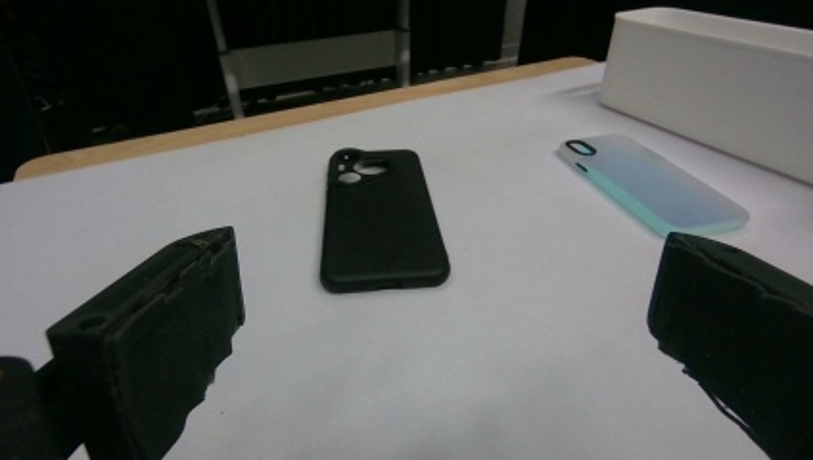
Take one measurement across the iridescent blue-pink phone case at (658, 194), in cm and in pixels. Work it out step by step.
Real span: about 14.3 cm
Edges: (571, 140), (719, 233)
Span in pixels = sqrt((719 - 571)^2 + (233 - 140)^2) = 175 px
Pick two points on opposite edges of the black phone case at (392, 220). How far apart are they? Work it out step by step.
Real span: about 7.5 cm
Edges: (325, 220), (436, 220)
Span in pixels = 436 - 325 = 111 px
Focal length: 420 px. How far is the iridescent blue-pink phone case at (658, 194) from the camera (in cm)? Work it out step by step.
Distance from the camera = focal length * real span / span in pixels = 420 * 14.3 / 175 = 34.3 cm
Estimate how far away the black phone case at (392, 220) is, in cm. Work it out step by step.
Distance from the camera = focal length * real span / span in pixels = 420 * 7.5 / 111 = 28.4 cm
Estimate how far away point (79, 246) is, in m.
0.276
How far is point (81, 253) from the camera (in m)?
0.270
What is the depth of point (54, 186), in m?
0.334
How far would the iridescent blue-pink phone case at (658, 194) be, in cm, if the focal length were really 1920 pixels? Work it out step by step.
Distance from the camera = focal length * real span / span in pixels = 1920 * 14.3 / 175 = 156.9 cm
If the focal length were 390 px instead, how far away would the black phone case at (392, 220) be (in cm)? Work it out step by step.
Distance from the camera = focal length * real span / span in pixels = 390 * 7.5 / 111 = 26.4 cm
